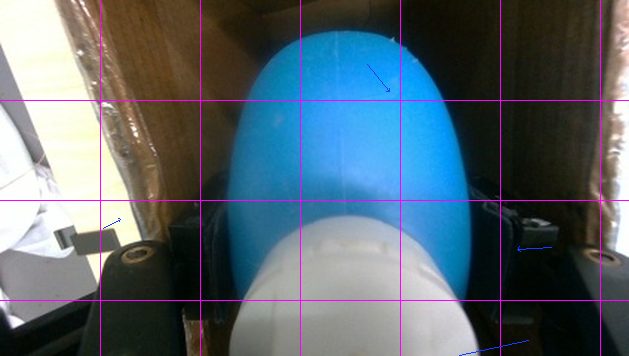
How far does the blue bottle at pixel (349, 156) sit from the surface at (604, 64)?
49 mm
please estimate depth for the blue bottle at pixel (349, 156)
71 mm
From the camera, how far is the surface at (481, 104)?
99 mm
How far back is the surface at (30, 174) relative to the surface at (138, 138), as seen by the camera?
899 mm
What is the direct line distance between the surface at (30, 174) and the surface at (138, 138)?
1219 mm
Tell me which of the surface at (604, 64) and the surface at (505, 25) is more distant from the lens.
The surface at (505, 25)
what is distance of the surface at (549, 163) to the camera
66 mm
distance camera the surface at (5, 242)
1032 mm
